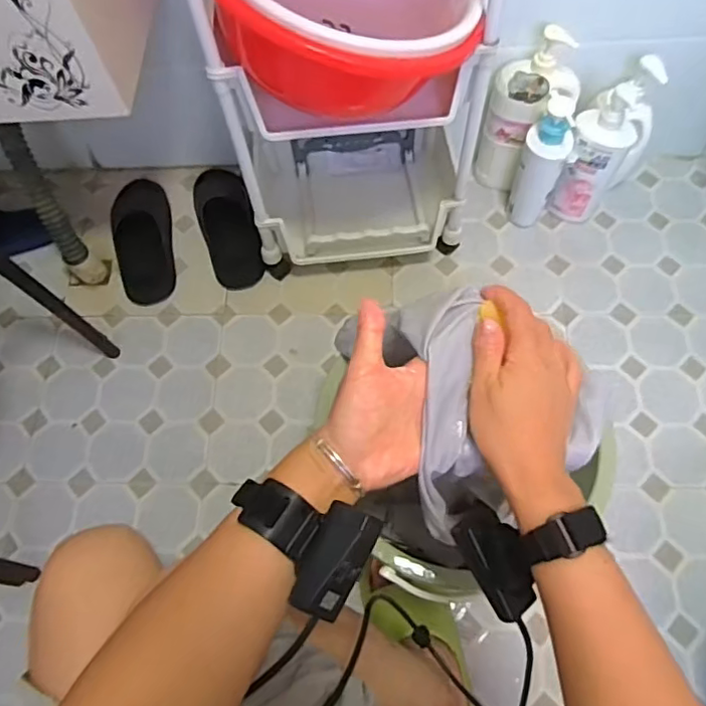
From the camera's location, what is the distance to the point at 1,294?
106.0cm

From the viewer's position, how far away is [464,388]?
43.5 centimetres

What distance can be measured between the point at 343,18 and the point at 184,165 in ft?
1.766

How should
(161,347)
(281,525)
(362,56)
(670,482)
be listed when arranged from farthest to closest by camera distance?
1. (161,347)
2. (670,482)
3. (362,56)
4. (281,525)

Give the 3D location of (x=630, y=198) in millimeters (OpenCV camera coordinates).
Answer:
(513, -286, 1084)

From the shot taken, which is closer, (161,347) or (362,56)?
(362,56)

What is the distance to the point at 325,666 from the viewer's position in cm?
41.4

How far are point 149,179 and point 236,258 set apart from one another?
0.291 m

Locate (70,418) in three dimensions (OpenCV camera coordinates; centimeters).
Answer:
(-46.2, 10.8, 95.9)

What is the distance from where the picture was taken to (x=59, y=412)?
96.5cm

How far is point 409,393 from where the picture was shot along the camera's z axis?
16.60 inches

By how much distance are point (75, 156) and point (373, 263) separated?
0.619 meters

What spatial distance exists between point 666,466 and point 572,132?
1.756 feet

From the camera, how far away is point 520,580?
389 mm

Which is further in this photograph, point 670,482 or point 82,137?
point 82,137

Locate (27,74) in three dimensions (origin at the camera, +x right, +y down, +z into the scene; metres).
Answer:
(-0.368, -0.315, 0.663)

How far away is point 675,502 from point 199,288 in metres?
0.843

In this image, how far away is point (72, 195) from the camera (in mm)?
1150

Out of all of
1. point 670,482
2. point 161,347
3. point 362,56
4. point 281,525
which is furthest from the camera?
point 161,347

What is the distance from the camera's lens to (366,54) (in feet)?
2.162

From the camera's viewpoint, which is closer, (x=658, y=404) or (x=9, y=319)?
(x=658, y=404)

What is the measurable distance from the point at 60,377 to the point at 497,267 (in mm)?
775

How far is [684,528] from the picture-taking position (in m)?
0.860
